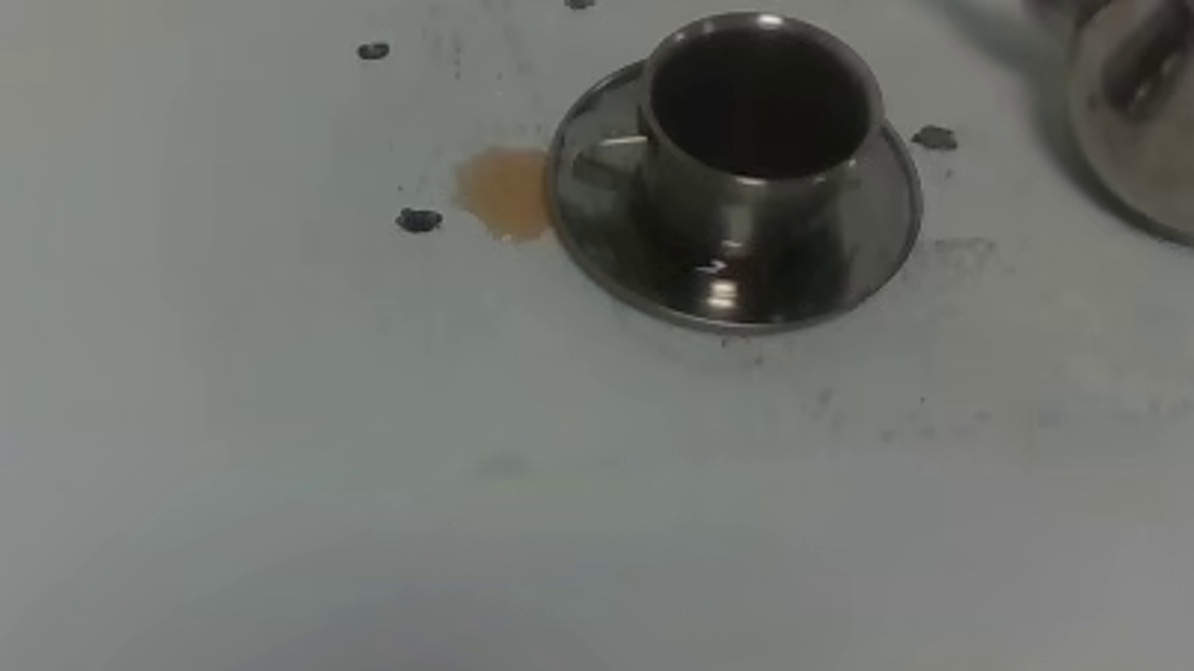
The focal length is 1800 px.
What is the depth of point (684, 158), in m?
0.408
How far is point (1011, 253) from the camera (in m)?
0.454
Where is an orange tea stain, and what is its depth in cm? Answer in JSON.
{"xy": [503, 185], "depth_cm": 46.3}
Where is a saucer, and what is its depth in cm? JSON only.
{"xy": [827, 274], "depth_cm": 43.6}
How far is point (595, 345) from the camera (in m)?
0.433
